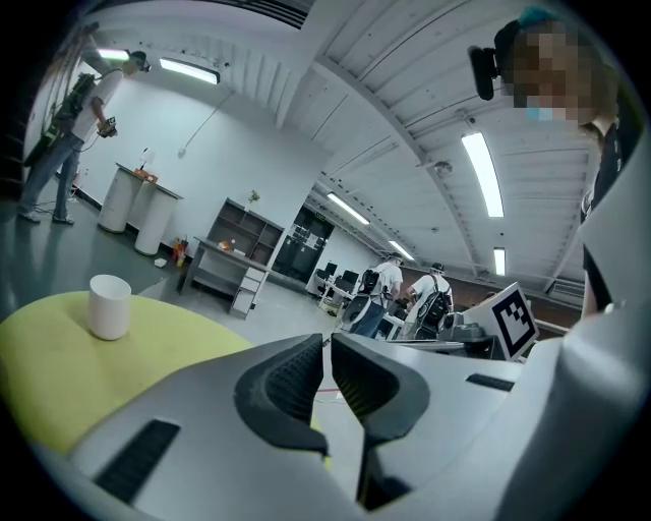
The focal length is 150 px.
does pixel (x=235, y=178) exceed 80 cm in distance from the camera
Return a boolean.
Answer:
True
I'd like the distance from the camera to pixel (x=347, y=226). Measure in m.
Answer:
It's about 3.957 m away.
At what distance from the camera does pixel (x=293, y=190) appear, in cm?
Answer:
204.1 cm.
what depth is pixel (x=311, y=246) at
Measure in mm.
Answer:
It's roughly 4125 mm from the lens.
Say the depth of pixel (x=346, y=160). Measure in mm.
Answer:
Approximately 2211 mm.
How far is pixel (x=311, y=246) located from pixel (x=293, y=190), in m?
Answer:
Close to 2.174 m.
